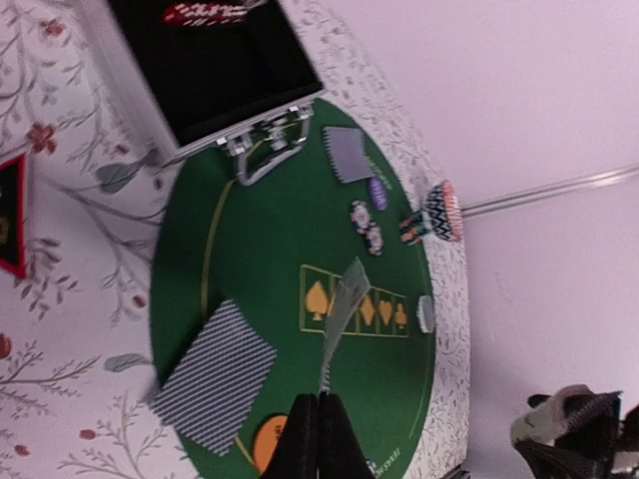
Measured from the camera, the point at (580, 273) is 68.8 centimeters away.
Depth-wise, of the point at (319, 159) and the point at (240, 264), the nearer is the point at (240, 264).
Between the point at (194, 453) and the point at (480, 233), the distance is 95.0 centimeters.
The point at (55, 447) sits 10.5 centimeters from the camera.
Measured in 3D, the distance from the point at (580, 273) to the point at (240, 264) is 86.5 centimeters.
